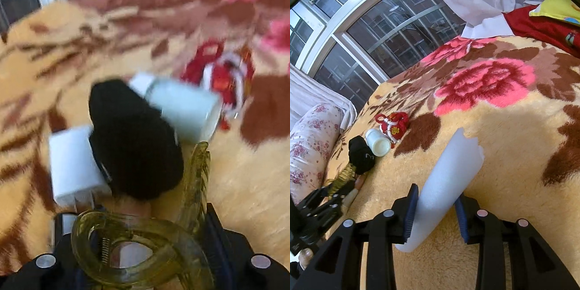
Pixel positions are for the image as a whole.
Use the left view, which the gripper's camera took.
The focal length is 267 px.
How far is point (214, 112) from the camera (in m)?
0.19
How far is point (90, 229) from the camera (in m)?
0.10
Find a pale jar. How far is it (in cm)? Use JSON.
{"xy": [185, 103], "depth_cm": 18.4}
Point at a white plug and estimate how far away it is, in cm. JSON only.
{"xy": [73, 165], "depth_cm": 17.7}
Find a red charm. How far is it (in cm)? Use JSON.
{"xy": [228, 75], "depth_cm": 19.6}
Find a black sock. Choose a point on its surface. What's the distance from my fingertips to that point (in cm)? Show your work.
Where the fingertips would meet: at (153, 217), depth ≈ 13.1 cm
Black sock: at (133, 144), depth ≈ 15.6 cm
Forward = object depth − fingertip depth = 15.6 − 13.1 = 2.5 cm
Right of the fingertips ≈ -1.2 cm
Down from the fingertips ≈ -3.7 cm
Distance = √(forward² + right² + down²) = √(2.5² + (-1.2)² + (-3.7)²) = 4.6 cm
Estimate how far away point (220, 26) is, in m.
0.33
